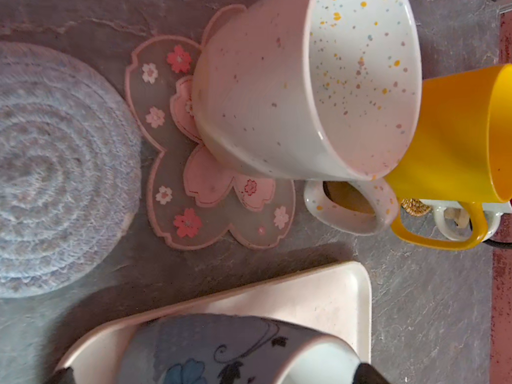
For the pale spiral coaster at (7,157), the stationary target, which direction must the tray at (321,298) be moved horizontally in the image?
left
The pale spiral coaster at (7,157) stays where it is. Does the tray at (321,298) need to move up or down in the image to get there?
up
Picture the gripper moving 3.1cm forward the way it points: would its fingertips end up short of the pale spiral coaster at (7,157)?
yes
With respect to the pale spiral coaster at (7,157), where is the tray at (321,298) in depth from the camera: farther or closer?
farther
